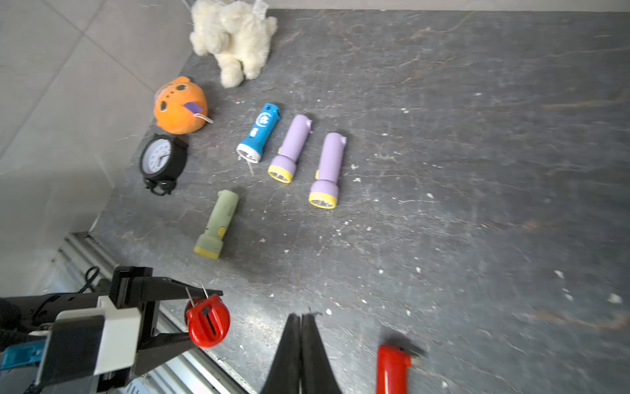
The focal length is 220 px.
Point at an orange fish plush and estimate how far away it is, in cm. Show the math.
Position in the image: (180, 110)
Opposite edges: (154, 113), (205, 98)
Apparent span = sqrt((205 - 154)^2 + (113 - 98)^2) = 53 px
Real span ≈ 11.0 cm
Depth = focal length * real span / apparent span = 220 * 11.0 / 53 = 45.7 cm
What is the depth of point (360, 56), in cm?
44.8
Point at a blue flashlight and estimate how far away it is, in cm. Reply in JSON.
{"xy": [250, 148], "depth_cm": 42.3}
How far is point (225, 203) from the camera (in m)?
0.42
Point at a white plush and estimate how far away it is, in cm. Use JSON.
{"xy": [230, 33], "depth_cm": 46.6}
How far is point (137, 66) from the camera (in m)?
0.62
